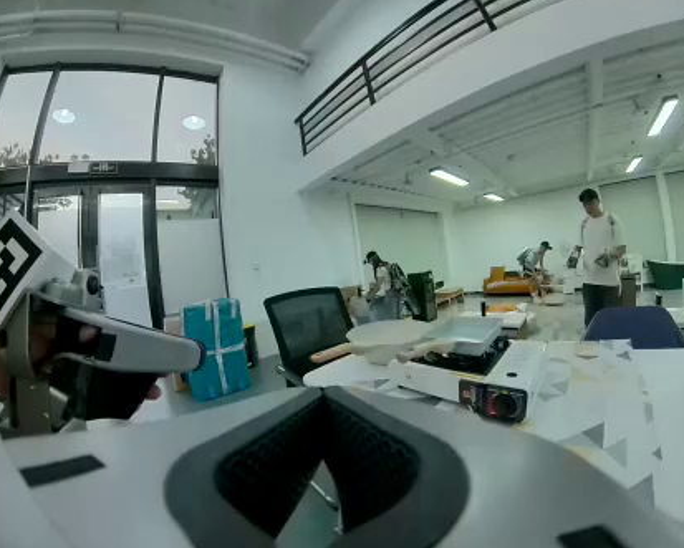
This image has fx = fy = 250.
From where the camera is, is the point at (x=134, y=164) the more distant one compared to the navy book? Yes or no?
This image doesn't seem to have a navy book in it.
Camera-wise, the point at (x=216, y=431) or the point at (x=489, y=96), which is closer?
Pretty sure it's the point at (x=216, y=431).
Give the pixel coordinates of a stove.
(x=476, y=374)
